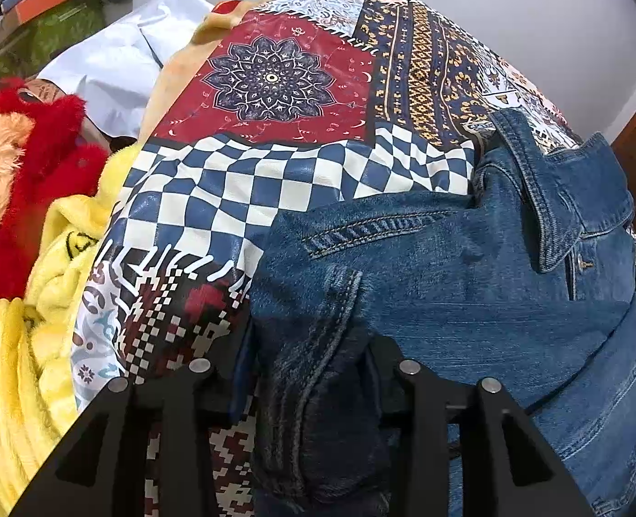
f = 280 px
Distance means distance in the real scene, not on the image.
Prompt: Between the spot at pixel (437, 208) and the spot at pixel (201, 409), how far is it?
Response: 0.144 m

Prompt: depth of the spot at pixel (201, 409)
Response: 0.065 m

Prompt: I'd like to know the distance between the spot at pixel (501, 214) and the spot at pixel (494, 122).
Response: 0.069 m

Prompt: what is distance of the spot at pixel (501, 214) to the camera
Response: 0.134 m

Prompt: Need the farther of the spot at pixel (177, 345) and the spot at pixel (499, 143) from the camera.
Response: the spot at pixel (499, 143)

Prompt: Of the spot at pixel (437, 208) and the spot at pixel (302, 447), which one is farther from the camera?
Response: the spot at pixel (437, 208)

